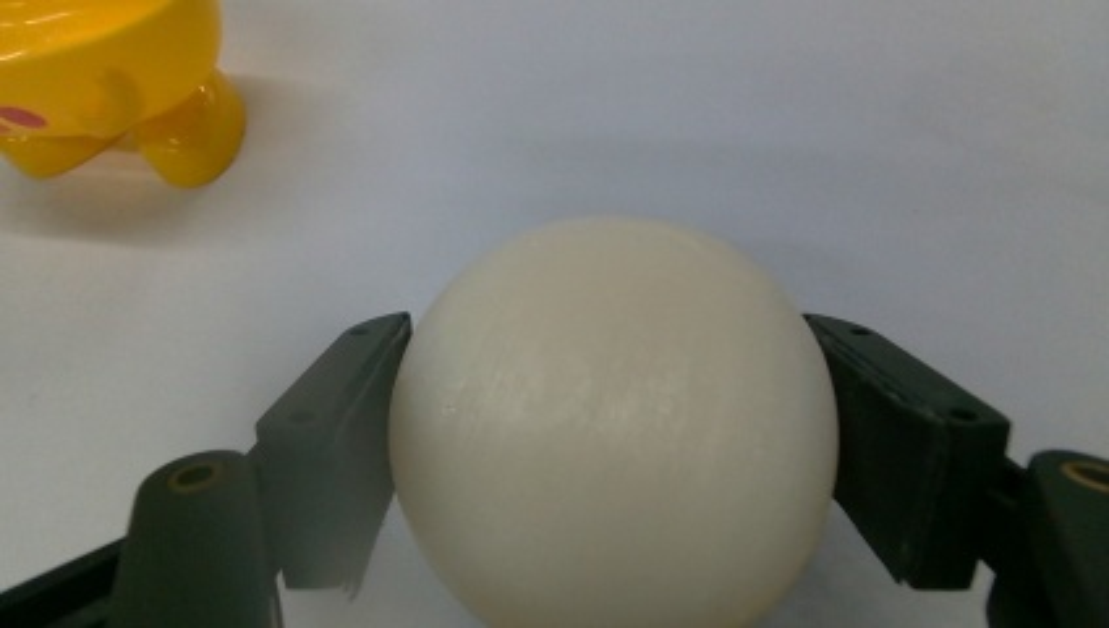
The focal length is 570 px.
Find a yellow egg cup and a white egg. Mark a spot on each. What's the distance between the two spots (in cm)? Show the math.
Yellow egg cup: at (108, 74), depth ~ 14.7 cm
White egg: at (613, 446), depth ~ 7.0 cm
Offset across the image ~ 14.6 cm
Depth offset = 14.7 - 7.0 = 7.7 cm
Distance = sqrt(offset across the image**2 + depth offset**2) = sqrt(14.6**2 + 7.7**2) = 16.5 cm
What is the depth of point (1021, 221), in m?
0.150
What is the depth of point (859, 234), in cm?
15.4
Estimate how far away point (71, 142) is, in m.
0.198
